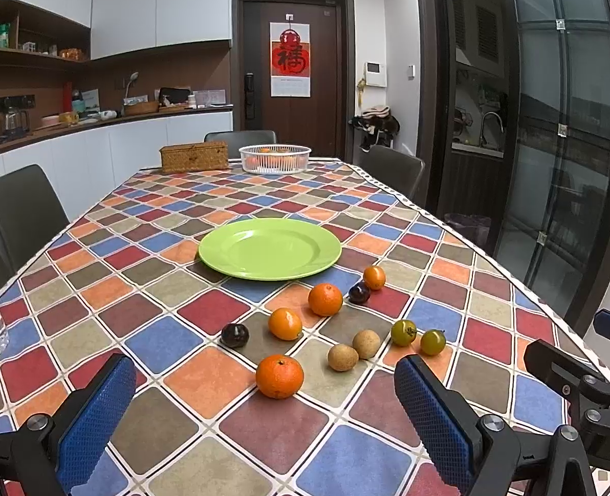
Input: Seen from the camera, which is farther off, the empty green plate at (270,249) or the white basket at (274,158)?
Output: the white basket
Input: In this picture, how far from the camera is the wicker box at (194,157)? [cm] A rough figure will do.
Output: ~109cm
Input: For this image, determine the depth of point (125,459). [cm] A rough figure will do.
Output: ~17cm
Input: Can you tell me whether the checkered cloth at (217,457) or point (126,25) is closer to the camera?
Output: the checkered cloth at (217,457)
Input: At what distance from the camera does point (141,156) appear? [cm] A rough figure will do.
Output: ~197cm
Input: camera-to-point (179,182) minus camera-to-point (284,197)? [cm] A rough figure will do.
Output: ~15cm
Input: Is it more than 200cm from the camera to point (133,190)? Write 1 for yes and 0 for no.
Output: 0
